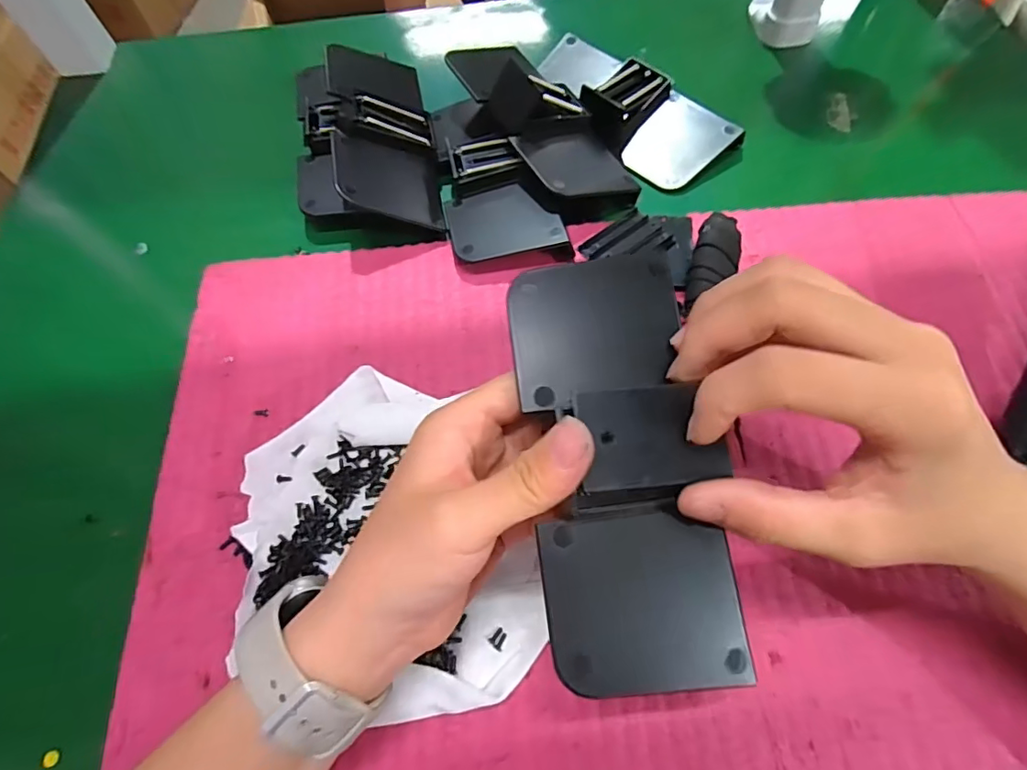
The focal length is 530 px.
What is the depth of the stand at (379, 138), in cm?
37.1
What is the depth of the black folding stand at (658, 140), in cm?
39.5
